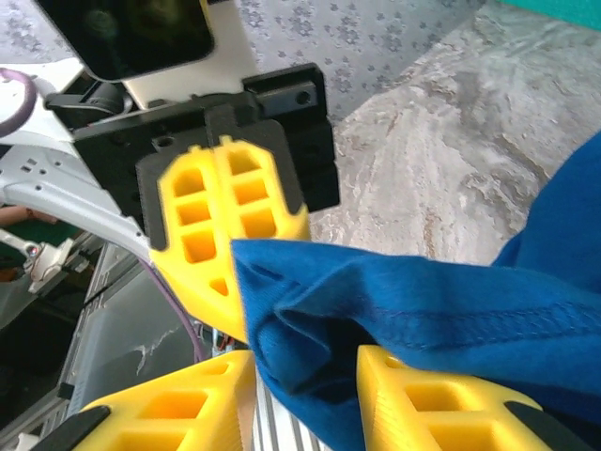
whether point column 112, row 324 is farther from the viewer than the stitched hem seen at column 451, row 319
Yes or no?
yes
